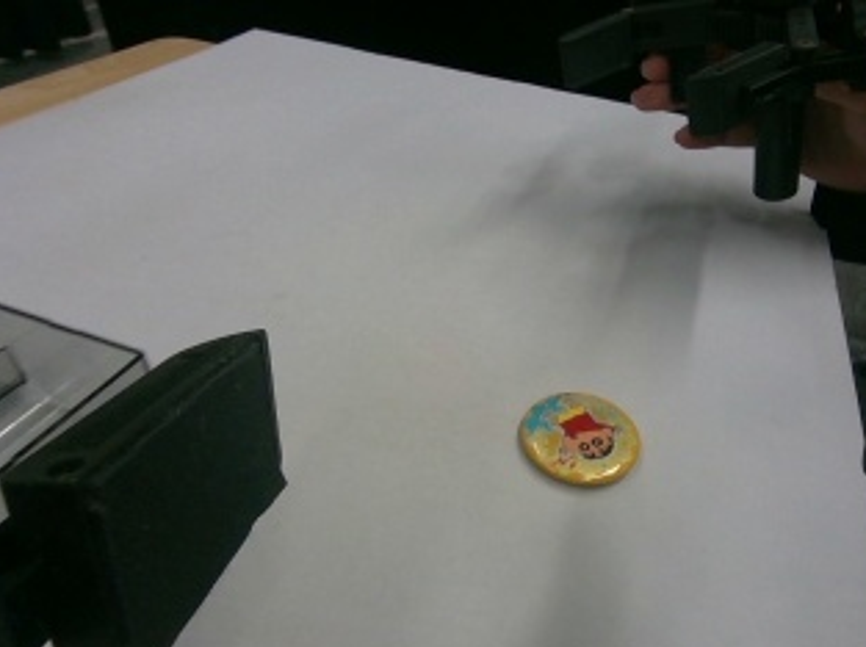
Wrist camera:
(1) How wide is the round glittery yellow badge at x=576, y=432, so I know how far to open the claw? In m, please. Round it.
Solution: From the image, the width of the round glittery yellow badge at x=576, y=432 is estimated at 0.04 m.
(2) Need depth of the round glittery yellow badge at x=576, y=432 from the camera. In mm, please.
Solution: The distance between the lens and the round glittery yellow badge at x=576, y=432 is 221 mm.
